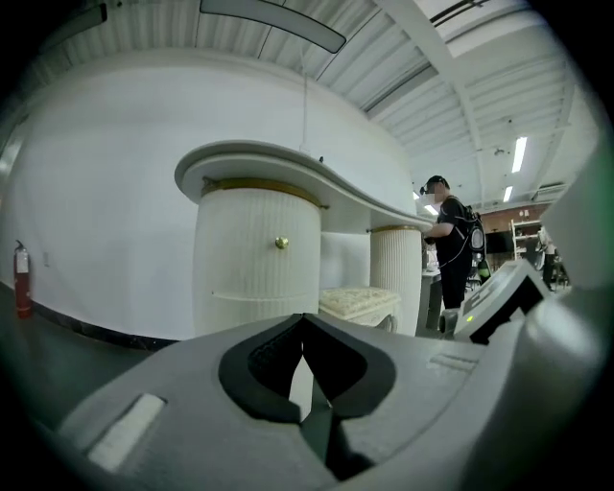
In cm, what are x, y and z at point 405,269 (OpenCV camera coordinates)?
(49.2, 12.8, 62.8)

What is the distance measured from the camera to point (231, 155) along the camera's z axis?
0.22 m

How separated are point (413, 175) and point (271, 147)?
4.46 metres

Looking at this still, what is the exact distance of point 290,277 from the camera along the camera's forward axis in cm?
29.0

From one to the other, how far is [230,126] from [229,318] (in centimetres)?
109.6

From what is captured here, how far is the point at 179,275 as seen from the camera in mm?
572

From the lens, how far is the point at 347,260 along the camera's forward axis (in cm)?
108.4

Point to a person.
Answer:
(451,250)

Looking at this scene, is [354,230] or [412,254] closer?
[412,254]

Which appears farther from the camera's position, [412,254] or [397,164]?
[397,164]

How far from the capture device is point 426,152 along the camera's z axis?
219.8 centimetres

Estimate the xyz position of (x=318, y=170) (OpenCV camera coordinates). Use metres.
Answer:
(0.028, -0.156, 0.285)

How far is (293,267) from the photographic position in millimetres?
297

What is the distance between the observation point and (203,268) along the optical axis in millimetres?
271

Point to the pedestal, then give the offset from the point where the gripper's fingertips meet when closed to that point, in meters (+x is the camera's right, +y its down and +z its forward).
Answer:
(257, 260), offset (-0.100, -0.022, 0.158)

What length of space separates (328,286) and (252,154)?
910 mm

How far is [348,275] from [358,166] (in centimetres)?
105.2

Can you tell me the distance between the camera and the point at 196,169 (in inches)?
9.42

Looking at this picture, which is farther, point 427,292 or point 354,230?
point 427,292
